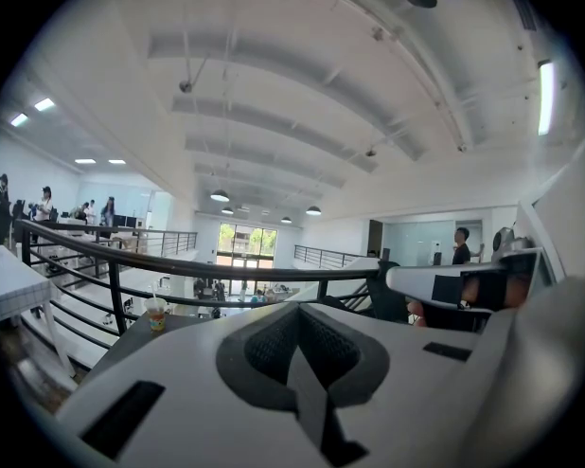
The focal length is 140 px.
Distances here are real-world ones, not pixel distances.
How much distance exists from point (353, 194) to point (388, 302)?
15.556 feet

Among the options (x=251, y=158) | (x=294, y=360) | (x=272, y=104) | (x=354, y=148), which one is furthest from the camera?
(x=251, y=158)

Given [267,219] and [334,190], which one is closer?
[334,190]

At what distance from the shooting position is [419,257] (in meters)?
4.20

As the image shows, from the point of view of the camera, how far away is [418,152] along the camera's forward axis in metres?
2.73

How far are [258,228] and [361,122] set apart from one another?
609.3 cm

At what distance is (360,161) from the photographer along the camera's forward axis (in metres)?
3.90

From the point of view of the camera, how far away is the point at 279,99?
224.6 cm

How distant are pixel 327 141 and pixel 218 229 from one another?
603.4 cm

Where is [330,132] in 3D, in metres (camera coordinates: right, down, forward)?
(0.931, -2.519, 3.036)

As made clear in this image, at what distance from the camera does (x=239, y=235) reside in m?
6.85

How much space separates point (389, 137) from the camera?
2354 millimetres

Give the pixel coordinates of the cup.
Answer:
(157, 315)

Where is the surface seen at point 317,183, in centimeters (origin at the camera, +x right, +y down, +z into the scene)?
(100.7, -205.4, 556.3)

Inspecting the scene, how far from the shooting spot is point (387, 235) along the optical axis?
547.7 centimetres

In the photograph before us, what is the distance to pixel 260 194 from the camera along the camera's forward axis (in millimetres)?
6536

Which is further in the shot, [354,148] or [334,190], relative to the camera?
[334,190]

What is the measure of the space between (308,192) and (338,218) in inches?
73.99
